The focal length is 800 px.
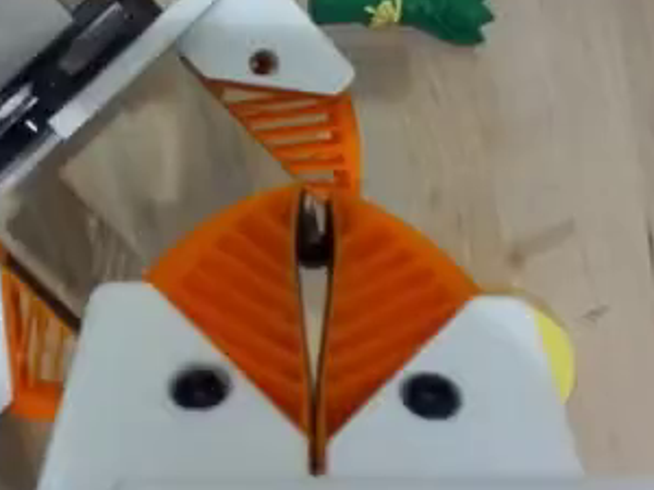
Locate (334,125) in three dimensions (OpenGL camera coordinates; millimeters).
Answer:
(3, 43, -282)

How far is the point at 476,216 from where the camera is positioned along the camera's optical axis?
0.478 metres

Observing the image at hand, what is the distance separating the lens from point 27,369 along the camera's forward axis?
27.5 cm

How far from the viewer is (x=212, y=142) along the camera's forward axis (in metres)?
0.444

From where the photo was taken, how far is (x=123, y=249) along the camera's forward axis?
0.451 m

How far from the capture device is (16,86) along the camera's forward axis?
0.234m

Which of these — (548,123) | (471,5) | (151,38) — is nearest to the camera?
(151,38)

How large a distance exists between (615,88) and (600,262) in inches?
4.18

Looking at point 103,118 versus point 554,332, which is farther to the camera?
point 554,332

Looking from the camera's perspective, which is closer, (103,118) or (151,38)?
(151,38)

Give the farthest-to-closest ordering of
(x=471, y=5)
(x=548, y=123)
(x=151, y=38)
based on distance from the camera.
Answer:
(x=548, y=123) → (x=471, y=5) → (x=151, y=38)

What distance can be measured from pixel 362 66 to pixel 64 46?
0.238 m

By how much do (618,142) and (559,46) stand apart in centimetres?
6.9

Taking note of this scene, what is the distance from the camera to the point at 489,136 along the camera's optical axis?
0.468 meters

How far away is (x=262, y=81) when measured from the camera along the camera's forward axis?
0.266 m

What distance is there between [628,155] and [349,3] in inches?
7.74

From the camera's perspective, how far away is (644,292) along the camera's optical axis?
507mm

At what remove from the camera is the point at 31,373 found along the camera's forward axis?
277 mm

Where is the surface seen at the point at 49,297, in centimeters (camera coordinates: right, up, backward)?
(-9.9, -1.9, -28.2)

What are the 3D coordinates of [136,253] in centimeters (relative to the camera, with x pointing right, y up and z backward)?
(-10.9, -0.5, -45.3)

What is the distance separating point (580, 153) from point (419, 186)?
3.92 inches

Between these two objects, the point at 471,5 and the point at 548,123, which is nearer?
the point at 471,5

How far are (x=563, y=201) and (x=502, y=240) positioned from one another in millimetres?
44
